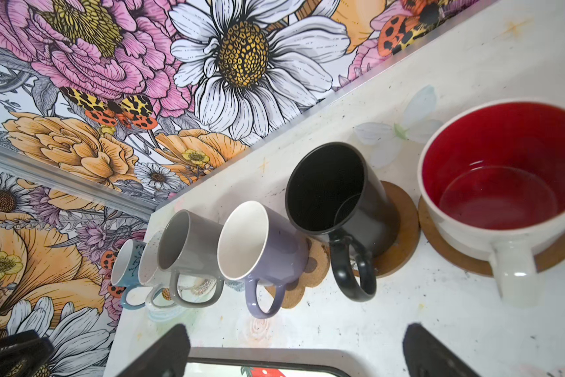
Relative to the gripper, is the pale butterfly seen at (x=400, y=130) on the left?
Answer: no
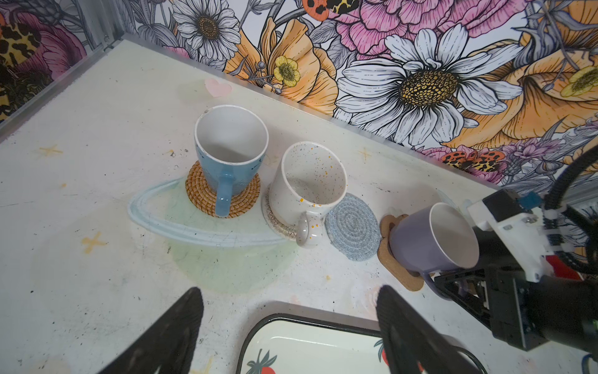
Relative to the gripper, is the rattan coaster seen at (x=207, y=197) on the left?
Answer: yes
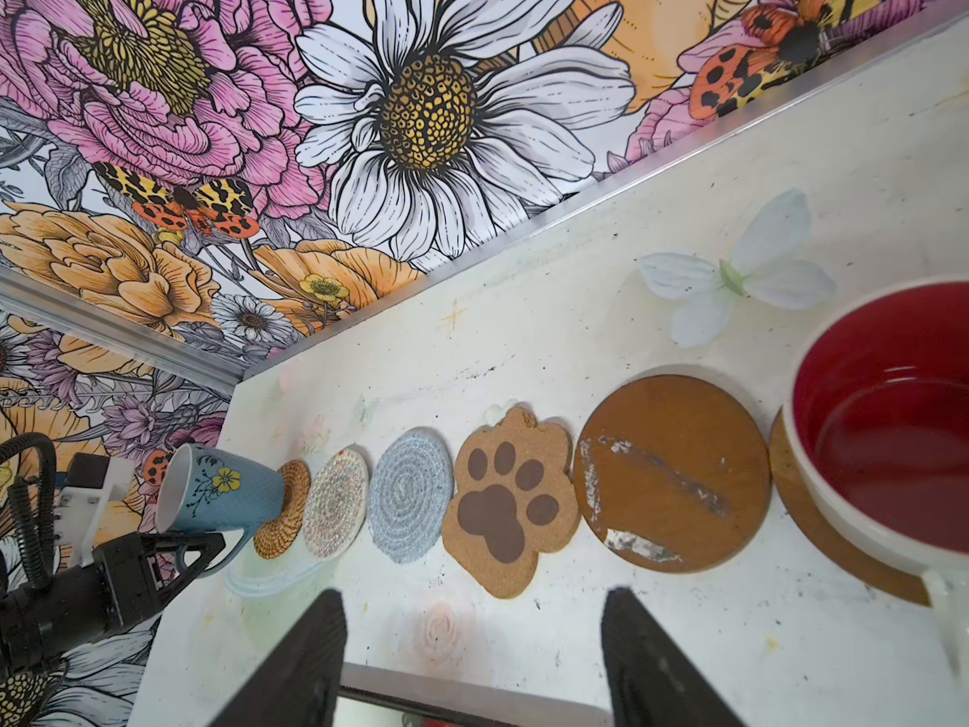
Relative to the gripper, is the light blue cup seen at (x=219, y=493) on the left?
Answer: yes
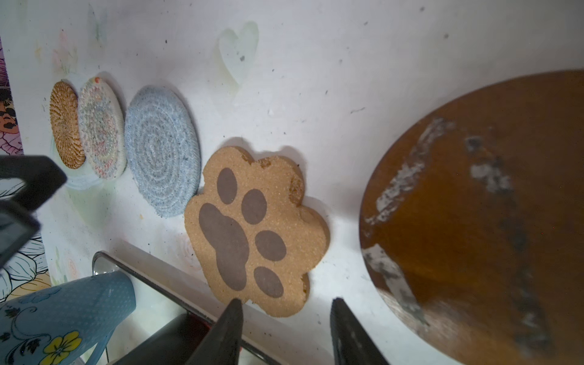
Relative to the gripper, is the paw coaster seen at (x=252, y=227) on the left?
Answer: yes
